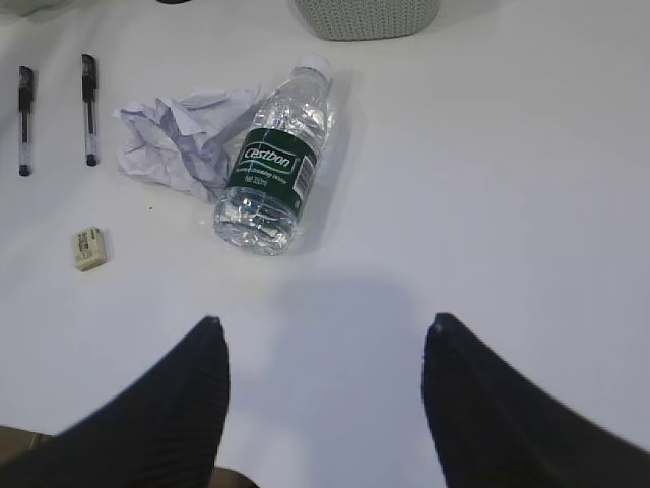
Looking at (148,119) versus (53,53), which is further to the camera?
(53,53)

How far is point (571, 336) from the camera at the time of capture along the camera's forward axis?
1.066ft

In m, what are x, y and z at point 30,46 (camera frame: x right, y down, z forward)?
(-0.339, -0.203, 0.576)

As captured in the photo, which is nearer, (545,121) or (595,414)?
(595,414)

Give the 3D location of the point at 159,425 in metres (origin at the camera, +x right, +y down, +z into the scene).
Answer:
(-0.025, 0.030, 0.075)

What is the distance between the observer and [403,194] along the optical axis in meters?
0.396

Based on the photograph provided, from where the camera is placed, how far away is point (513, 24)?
17.93 inches

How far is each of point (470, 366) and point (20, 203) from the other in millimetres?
491

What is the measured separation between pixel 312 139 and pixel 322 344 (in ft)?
0.509

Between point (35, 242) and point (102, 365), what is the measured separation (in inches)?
5.59

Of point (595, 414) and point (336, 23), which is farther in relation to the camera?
point (336, 23)

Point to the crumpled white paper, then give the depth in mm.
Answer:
(178, 137), 361 mm

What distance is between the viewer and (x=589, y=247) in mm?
349

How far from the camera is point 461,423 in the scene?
93 mm

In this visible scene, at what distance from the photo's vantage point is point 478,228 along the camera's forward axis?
37.1 cm

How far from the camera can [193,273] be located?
15.68 inches

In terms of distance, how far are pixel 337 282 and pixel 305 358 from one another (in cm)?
6.0

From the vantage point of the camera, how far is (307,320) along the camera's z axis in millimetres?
363
